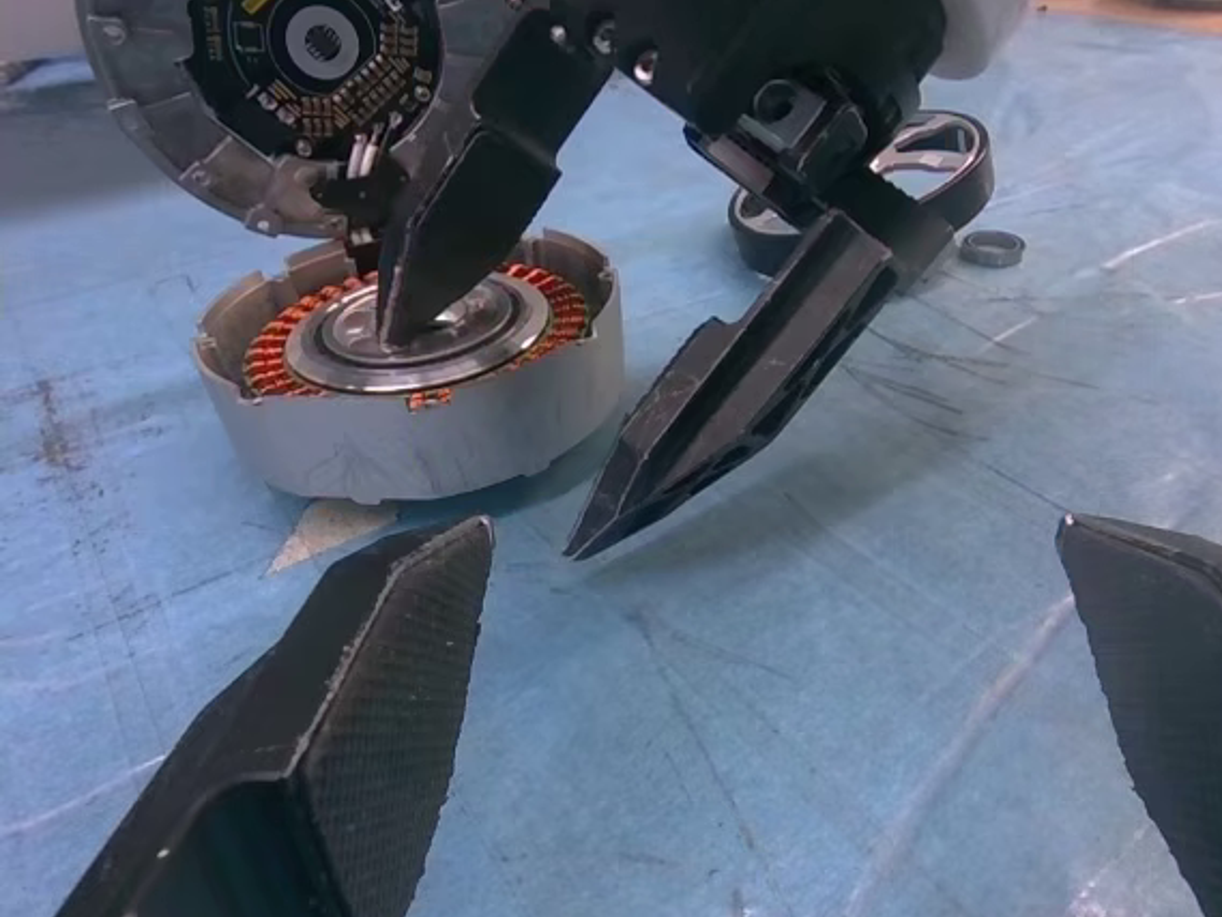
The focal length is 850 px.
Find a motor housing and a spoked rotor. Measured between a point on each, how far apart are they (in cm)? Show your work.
Motor housing: at (443, 437), depth ≈ 16.4 cm
Spoked rotor: at (956, 166), depth ≈ 24.4 cm
Offset across the image ≈ 15.1 cm
Depth offset = 24.4 - 16.4 = 8.0 cm
Distance = √(offset across the image² + depth offset²) = √(15.1² + 8.0²) = 17.1 cm
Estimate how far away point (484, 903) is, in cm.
11.4
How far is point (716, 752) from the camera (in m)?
0.131
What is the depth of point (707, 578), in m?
0.161
